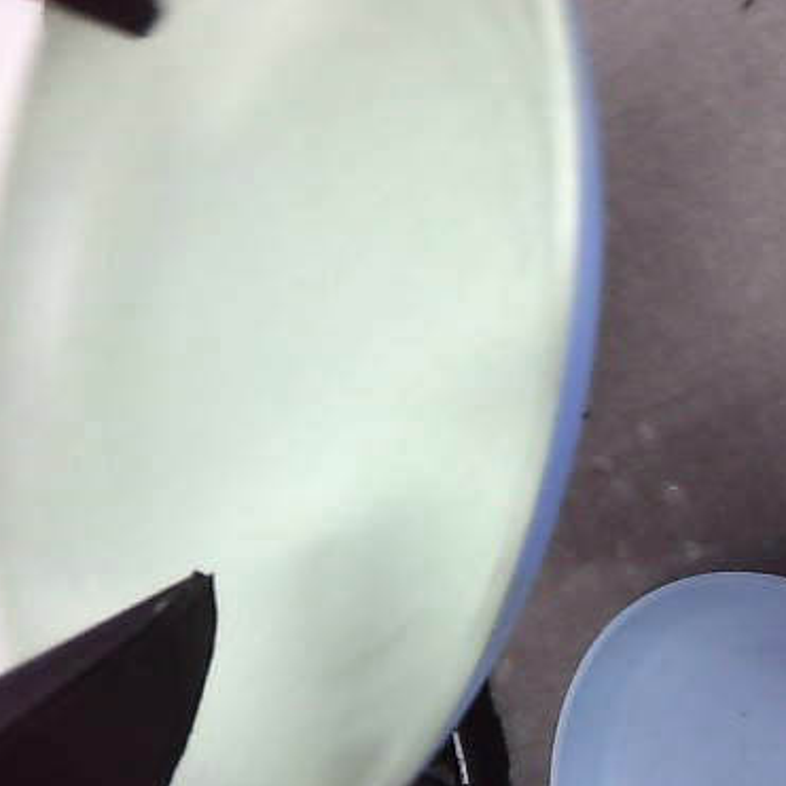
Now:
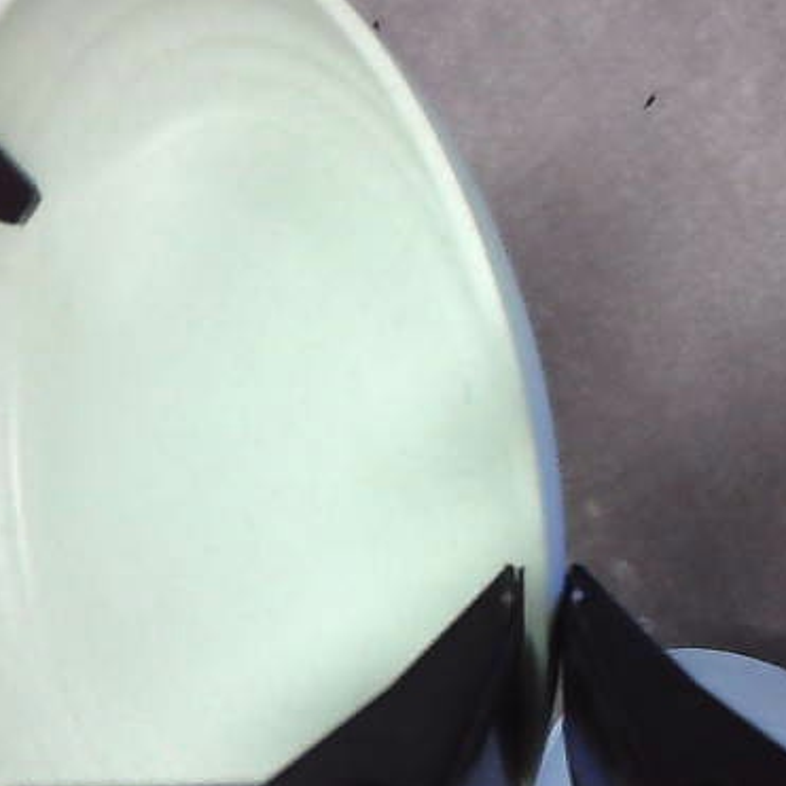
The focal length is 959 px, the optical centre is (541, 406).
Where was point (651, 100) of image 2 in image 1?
[749, 3]
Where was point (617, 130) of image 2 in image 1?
[708, 34]
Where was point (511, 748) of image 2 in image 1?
on the gripper
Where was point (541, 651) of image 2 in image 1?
on the gripper
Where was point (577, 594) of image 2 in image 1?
on the gripper
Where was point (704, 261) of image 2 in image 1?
out of view
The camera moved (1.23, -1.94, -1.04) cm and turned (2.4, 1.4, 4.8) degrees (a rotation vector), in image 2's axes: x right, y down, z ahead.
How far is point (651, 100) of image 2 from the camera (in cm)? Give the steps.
Match in image 1: (749, 3)
Lens distortion: small
Corrected for the turn = (749, 3) rotated by (-2.4, -1.4, -4.8) degrees = (689, 37)
Disparity in y = 37 - 100 = -63 px
Pixels from centre = 37 - 406 = -369 px
Depth = (focal length * move down - pixels from centre * move ahead) / disparity = (959 * (-1.94) - (-369) * (-1.04)) / (-63) = (-1860.46 - 383.76) / (-63) = -2244.22 / (-63) = 35.6 cm
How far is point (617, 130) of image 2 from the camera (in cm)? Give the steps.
Match in image 1: (708, 34)
Lens distortion: small
Corrected for the turn = (708, 34) rotated by (-2.4, -1.4, -4.8) degrees = (652, 69)
Disparity in y = 69 - 130 = -61 px
Pixels from centre = 69 - 406 = -337 px
Depth = (focal length * move down - pixels from centre * move ahead) / disparity = (959 * (-1.94) - (-337) * (-1.04)) / (-61) = (-1860.46 - 350.48) / (-61) = -2210.94 / (-61) = 36.2 cm
